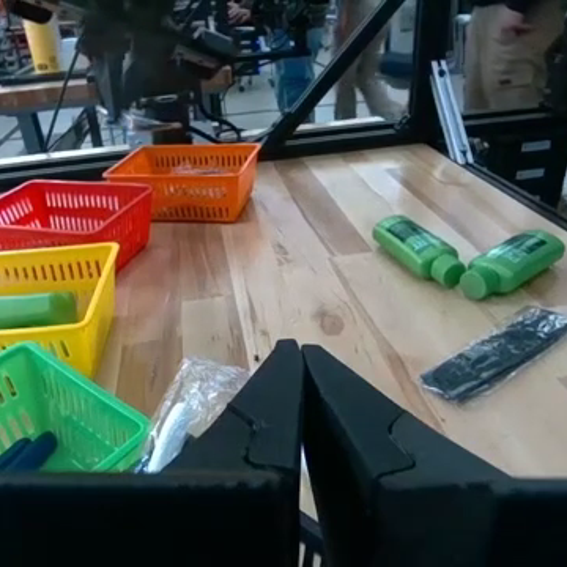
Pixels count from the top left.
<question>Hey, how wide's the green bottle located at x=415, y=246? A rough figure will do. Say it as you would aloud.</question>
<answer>Forty-one millimetres.</answer>
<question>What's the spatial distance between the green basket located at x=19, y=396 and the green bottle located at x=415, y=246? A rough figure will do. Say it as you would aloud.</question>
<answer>Three hundred sixty-three millimetres.</answer>
